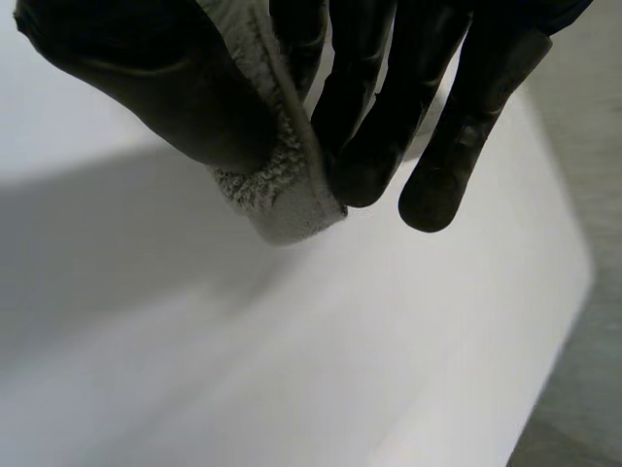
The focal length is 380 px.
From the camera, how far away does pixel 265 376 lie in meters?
0.236

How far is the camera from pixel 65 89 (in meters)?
0.186

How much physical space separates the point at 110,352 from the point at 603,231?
70.7cm

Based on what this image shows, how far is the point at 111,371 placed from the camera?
0.188 meters

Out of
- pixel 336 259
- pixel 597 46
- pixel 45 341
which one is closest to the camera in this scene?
pixel 45 341

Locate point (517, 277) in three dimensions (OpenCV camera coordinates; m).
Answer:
(0.243, 0.055, 0.440)

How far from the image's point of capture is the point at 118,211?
0.644 feet

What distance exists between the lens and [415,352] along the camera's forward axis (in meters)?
0.319

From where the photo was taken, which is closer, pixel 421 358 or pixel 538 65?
pixel 421 358

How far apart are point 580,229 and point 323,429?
0.587 meters

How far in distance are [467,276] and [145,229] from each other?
0.994 feet

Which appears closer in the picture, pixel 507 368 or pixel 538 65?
pixel 507 368

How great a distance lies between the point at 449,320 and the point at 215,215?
24.0cm

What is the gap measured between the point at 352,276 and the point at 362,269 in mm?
13

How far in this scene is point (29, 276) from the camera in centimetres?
17.3

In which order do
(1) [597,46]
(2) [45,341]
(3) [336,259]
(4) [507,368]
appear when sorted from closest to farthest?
1. (2) [45,341]
2. (3) [336,259]
3. (4) [507,368]
4. (1) [597,46]

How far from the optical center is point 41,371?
17.3 centimetres

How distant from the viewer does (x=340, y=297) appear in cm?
27.9

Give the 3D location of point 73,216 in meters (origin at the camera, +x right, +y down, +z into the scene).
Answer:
(-0.114, -0.007, 0.184)

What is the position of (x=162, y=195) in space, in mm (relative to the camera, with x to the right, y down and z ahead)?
(-79, -19, 210)

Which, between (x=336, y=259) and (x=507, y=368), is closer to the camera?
(x=336, y=259)

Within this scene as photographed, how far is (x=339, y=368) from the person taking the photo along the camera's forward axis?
0.887 ft

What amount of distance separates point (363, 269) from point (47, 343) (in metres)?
0.205
